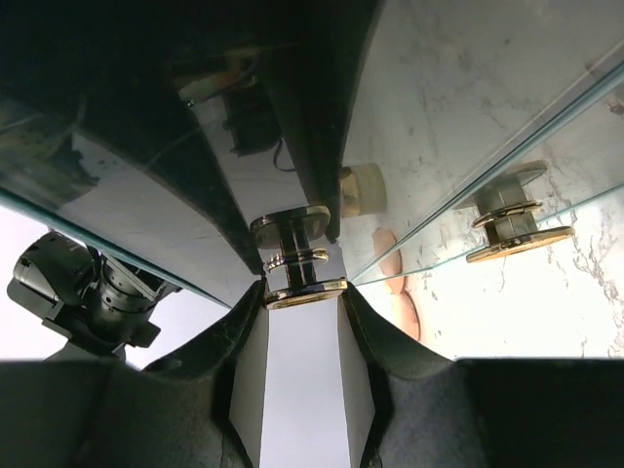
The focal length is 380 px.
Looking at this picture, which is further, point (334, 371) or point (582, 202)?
point (334, 371)

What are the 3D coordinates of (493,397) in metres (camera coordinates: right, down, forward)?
(0.015, 0.014, 0.031)

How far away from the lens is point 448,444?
38mm

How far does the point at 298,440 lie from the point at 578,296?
67.6 cm

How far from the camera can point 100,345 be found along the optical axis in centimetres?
35.4

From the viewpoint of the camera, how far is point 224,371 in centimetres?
6.6

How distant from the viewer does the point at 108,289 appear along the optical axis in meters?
0.334

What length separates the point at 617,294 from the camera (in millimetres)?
151

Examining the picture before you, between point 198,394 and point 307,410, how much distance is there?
2.462ft

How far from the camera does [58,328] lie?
0.341 metres

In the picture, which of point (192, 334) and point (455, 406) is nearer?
point (455, 406)

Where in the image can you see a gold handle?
[292,223]

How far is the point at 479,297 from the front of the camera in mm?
256

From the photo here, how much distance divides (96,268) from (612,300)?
1.256 feet

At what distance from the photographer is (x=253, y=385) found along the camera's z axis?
90mm

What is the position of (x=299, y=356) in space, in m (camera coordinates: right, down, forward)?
(-0.020, 0.231, 0.725)

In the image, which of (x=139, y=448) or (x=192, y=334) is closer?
(x=139, y=448)
